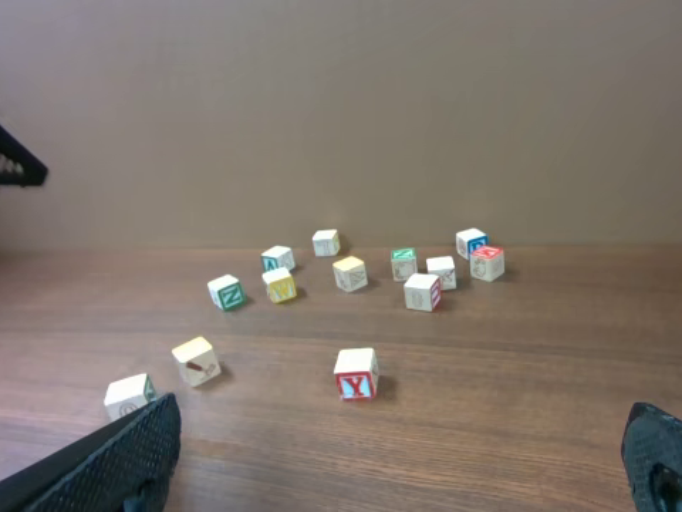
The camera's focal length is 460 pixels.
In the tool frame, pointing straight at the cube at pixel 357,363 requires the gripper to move down.
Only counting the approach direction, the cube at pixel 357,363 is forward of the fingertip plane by 24 centimetres.
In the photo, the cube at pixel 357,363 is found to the left of the gripper.
